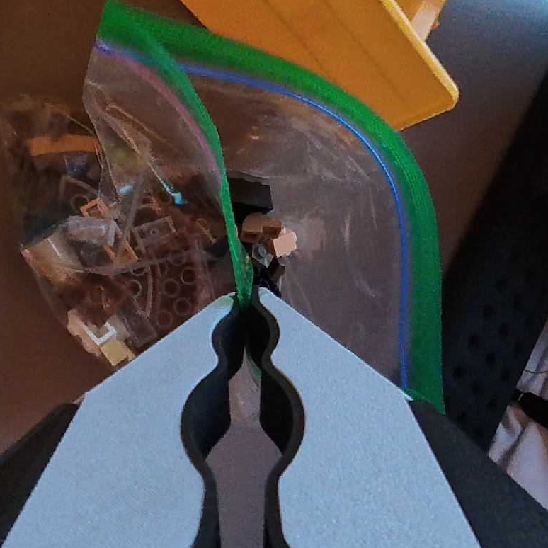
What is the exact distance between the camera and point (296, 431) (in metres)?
0.090

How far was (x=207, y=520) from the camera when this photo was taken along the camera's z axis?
0.071 m

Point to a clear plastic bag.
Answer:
(307,183)

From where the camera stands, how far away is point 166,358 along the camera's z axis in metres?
0.105

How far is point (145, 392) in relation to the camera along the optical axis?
9.6cm

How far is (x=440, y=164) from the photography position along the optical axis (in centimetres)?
35.6

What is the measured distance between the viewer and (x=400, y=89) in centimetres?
21.6

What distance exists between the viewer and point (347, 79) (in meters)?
0.230

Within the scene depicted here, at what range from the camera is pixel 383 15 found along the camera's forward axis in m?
0.190
